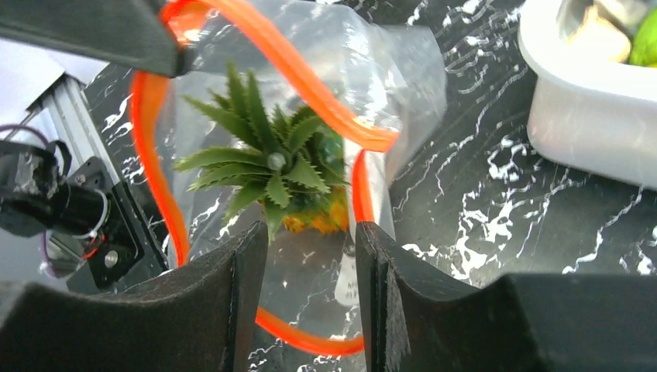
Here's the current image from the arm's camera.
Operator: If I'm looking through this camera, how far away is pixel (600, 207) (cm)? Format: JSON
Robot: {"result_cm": 26.5}
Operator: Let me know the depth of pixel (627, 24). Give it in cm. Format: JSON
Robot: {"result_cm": 26.8}
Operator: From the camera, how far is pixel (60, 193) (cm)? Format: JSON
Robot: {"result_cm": 36.8}
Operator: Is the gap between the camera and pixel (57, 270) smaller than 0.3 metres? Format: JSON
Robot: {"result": false}
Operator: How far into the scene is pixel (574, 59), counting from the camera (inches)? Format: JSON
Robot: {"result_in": 6.6}
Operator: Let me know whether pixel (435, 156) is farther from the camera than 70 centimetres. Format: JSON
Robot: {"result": false}
